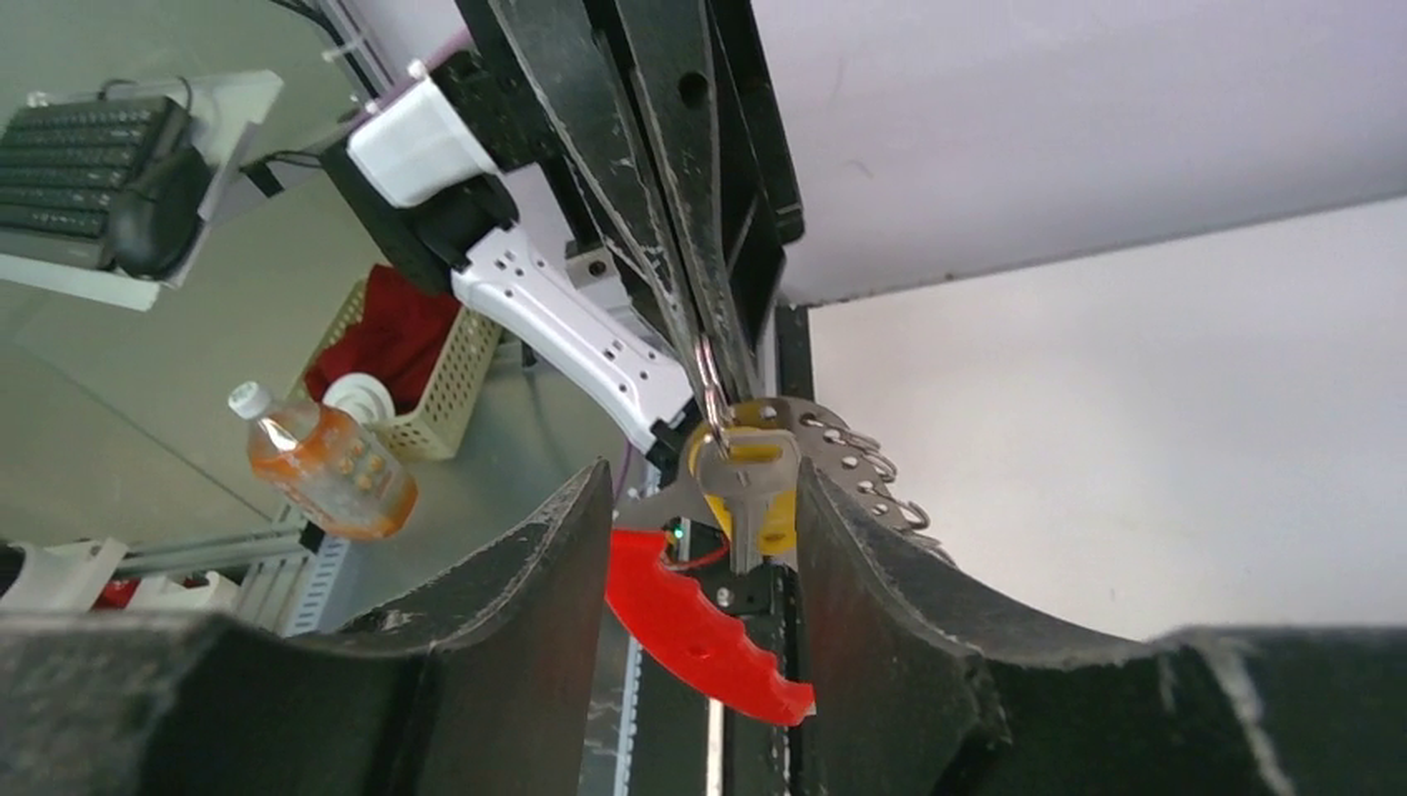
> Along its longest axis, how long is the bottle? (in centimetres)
19.9cm
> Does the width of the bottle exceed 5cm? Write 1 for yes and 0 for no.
1
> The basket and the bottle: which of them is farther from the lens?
the basket
